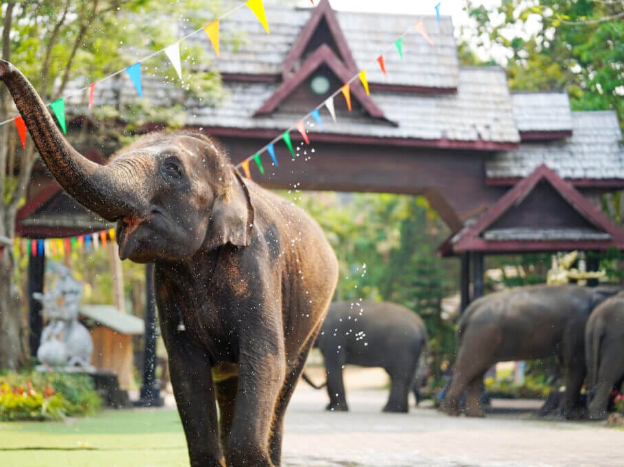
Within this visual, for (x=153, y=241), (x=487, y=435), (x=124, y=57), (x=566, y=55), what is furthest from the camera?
(x=566, y=55)

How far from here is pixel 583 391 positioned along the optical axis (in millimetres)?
15216

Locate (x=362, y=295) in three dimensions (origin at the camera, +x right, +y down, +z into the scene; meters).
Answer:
(1.43, 1.78, 31.33)

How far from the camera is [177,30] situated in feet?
48.5

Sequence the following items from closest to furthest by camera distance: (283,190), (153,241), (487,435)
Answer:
(153,241) → (487,435) → (283,190)

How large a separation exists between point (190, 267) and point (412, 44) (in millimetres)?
11861

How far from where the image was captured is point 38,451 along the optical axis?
7877 mm

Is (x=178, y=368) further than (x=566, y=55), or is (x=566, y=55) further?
(x=566, y=55)

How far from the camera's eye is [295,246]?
6.14m

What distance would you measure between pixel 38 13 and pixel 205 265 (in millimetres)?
5547

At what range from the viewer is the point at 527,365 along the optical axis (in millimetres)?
20775

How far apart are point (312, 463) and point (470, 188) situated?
8.64 meters

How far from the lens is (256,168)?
46.4 feet

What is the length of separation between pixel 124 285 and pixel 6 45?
2667 cm

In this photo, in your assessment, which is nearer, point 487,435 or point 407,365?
point 487,435

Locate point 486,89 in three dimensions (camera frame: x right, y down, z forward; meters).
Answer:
(2.56, -2.11, 16.13)

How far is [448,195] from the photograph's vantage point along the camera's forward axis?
49.5 ft

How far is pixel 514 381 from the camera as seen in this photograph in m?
22.1

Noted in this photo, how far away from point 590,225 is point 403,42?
435 centimetres

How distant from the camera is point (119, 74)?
13.8m

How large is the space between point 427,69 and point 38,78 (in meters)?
5.84

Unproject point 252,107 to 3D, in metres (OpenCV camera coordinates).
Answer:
(-0.79, -1.68, 14.58)

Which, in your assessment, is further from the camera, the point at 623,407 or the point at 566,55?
the point at 566,55
